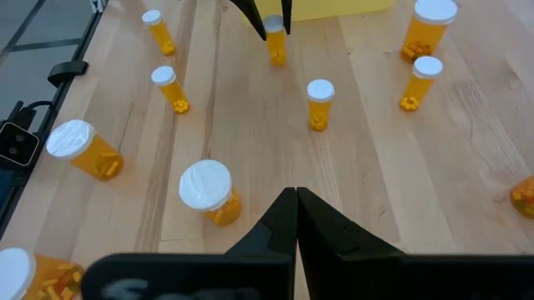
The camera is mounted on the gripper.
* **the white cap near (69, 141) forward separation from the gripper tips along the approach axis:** 0.158 metres.
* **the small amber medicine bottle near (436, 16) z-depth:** 0.296 metres.
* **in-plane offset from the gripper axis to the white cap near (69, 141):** 0.210 metres to the left / 0.030 metres down.
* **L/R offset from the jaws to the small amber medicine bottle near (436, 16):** 0.175 metres to the right.
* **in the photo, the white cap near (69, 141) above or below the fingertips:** Above.
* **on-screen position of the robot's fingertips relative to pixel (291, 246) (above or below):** Above.
